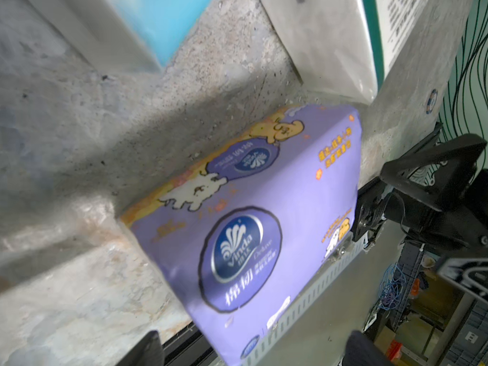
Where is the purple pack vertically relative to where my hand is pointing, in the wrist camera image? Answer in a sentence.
In the wrist camera image, the vertical offset of the purple pack from the gripper's pointing line is 3 centimetres up.

